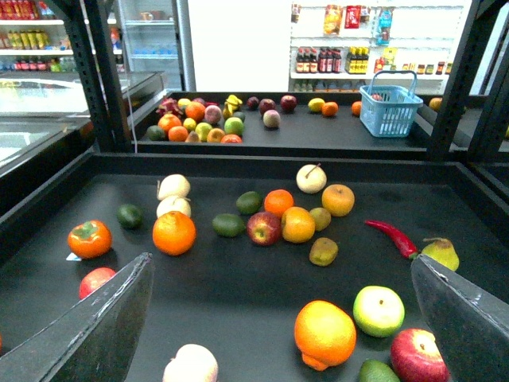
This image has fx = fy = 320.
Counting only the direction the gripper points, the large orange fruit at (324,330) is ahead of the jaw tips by twenty-three centimetres.
